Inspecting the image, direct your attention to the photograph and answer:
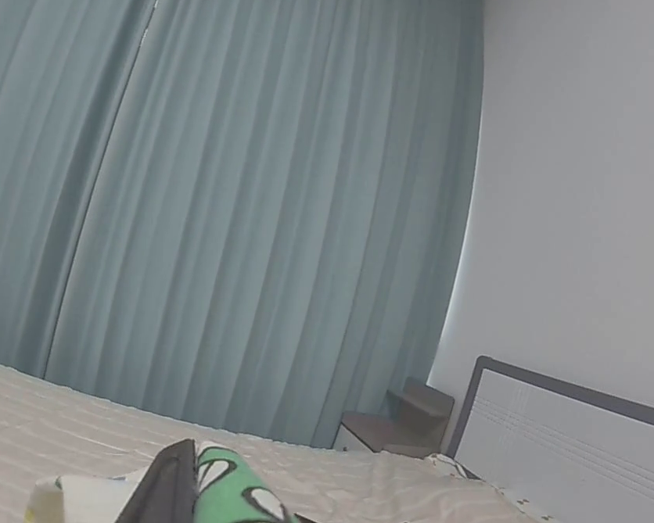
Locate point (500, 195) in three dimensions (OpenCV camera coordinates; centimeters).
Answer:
(79.7, -28.4, 185.2)

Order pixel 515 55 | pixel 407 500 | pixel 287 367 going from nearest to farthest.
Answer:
pixel 407 500 → pixel 287 367 → pixel 515 55

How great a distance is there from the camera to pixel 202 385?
1.548 metres

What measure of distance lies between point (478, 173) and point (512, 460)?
1294 mm

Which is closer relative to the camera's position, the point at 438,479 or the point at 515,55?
the point at 438,479

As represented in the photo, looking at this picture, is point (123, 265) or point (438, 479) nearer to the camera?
point (438, 479)

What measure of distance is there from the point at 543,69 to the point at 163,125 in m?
1.684

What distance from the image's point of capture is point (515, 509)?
1039 mm

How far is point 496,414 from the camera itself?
4.941 feet

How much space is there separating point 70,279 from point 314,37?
59.15 inches

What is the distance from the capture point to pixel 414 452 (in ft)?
5.326

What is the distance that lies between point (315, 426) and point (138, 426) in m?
0.871

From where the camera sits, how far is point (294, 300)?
5.548 ft

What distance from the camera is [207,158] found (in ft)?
5.041

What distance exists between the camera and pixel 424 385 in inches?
75.03

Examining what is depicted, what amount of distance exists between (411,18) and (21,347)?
2.385m

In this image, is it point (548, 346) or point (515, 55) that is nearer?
point (548, 346)

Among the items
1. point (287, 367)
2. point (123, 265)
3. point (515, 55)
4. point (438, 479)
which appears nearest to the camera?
point (438, 479)

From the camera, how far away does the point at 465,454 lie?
1.559 metres

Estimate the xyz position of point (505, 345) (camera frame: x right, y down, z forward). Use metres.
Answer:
(0.717, 0.330, 1.614)

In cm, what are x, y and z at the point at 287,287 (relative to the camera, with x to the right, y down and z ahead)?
(-15.9, 10.7, 167.9)

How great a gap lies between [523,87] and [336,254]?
46.69 inches

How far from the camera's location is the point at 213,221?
1.551m
